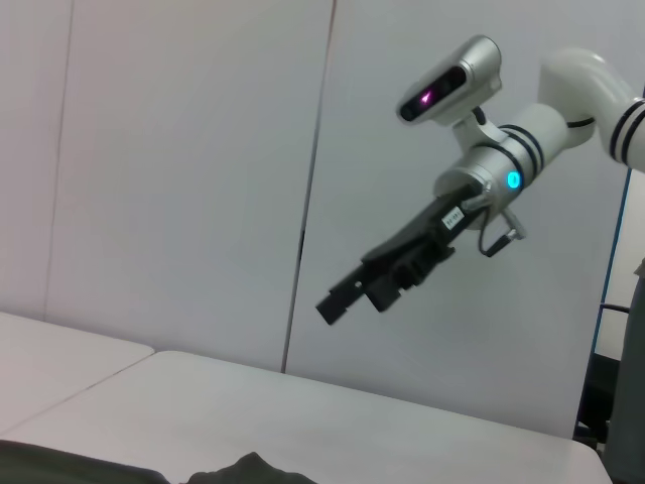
(1) Tell me the distance from the viewpoint to the spot at [244, 65]. Use millimeters.
Solution: Roughly 825 millimetres
(2) what is distance of the spot at [548, 238] to the camera
Use millimeters.
Solution: Roughly 776 millimetres
(3) Tell me the distance between the spot at [63, 184] and the spot at [244, 65]. Use millimeters.
Solution: Roughly 316 millimetres
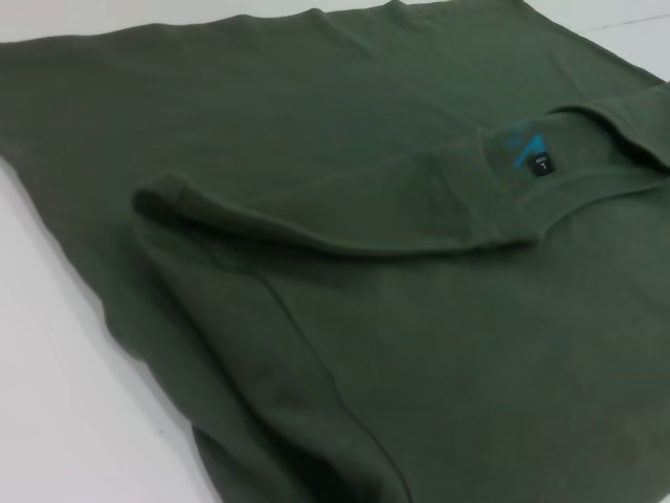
(4) Tell me the distance from the viewpoint to the spot at [526, 423]. Use millimeters.
Solution: Roughly 267 millimetres
(5) what is distance of the spot at [355, 95] to the camera
Use millimeters.
Solution: Roughly 438 millimetres
(6) Tell me the distance between the spot at [526, 423] and the spot at [501, 323]. Use millimeters.
Solution: Roughly 56 millimetres
